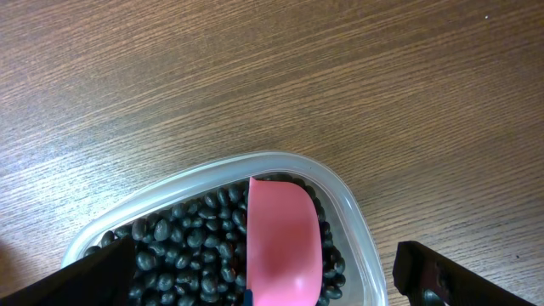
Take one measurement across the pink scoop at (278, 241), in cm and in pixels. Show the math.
Actual size ≈ 3.5 cm
Edges: (247, 241), (320, 241)
Size in the image = 320 − 247 = 73 px
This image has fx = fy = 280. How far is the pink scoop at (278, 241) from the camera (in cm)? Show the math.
Distance from the camera = focal length × actual size / size in the image = 280 × 3.5 / 73 = 13.4 cm
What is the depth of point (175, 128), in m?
0.212
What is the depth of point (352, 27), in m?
0.203
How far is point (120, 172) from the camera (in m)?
0.216
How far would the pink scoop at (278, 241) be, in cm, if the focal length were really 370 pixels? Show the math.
Distance from the camera = focal length × actual size / size in the image = 370 × 3.5 / 73 = 17.7 cm
